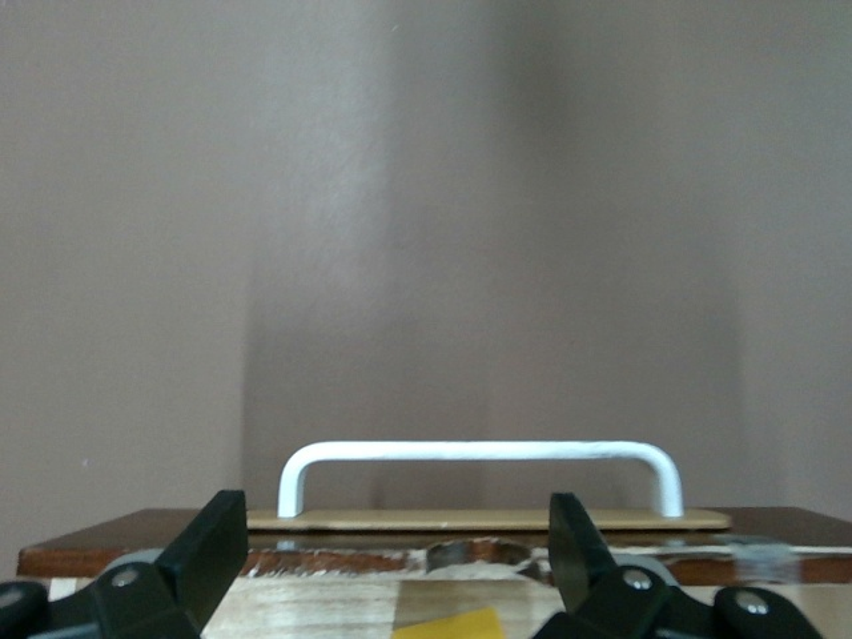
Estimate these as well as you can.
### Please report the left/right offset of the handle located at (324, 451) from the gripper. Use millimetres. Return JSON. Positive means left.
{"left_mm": 34}

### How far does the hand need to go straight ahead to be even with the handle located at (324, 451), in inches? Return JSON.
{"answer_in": 2.1}

